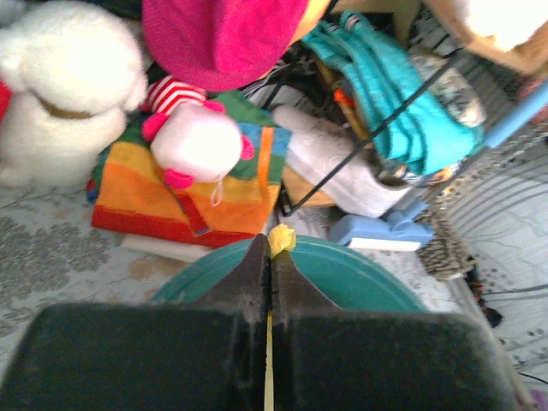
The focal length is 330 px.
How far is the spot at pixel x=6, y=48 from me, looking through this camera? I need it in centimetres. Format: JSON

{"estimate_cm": 29.4}

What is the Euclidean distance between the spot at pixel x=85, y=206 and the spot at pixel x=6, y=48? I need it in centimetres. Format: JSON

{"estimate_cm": 19.4}

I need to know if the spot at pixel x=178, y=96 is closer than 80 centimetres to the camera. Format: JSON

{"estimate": true}

